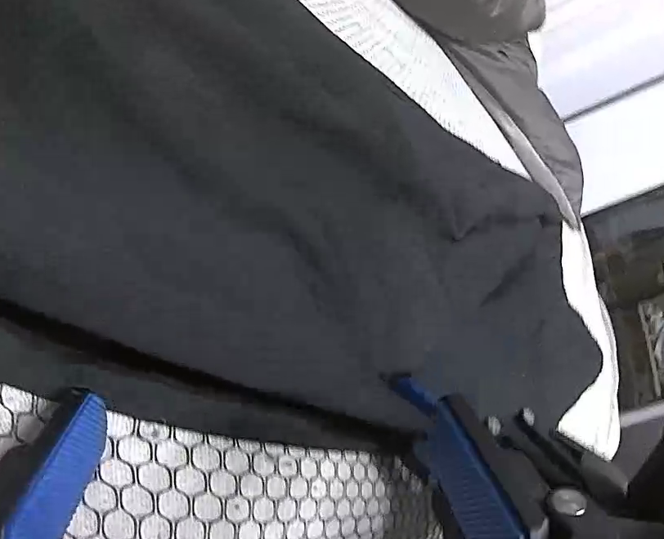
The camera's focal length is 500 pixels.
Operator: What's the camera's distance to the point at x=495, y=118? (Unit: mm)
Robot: 759 millimetres
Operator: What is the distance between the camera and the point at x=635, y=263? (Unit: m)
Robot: 2.206 metres
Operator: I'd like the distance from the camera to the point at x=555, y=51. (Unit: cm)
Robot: 173.7 centimetres
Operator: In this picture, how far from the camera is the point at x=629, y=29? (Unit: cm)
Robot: 158.6 centimetres
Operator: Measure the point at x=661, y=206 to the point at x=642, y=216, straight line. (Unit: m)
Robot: 0.124 metres
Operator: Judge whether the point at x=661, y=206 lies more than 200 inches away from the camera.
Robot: No
